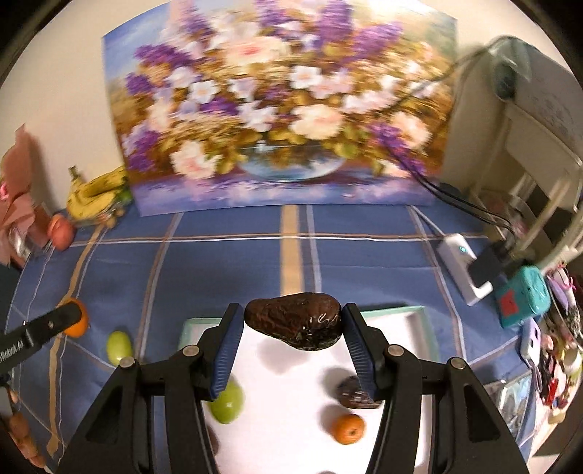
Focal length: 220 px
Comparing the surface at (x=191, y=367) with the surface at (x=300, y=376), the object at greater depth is the surface at (x=300, y=376).
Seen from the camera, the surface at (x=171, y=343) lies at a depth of 9.4 inches.
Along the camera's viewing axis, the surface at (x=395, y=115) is 10.5 inches out.
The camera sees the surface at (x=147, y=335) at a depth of 9.5 inches.
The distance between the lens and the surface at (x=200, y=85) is 9.3 inches.
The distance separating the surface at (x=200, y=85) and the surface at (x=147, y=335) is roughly 14.0 inches.
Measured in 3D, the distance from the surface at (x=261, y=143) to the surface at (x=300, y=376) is 12.4 inches.
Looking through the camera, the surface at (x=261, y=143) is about 12.0 inches away.
